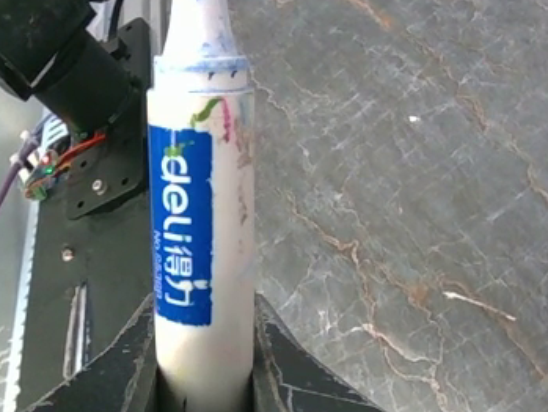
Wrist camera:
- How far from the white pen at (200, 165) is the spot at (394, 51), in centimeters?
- 34.8 centimeters
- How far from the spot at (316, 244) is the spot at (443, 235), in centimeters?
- 6.8 centimeters
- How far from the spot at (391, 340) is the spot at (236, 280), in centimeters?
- 23.3 centimeters
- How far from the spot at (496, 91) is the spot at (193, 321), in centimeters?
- 30.5 centimeters
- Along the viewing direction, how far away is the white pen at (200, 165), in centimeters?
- 8.7 centimeters
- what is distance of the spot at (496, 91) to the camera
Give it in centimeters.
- 36.1 centimeters
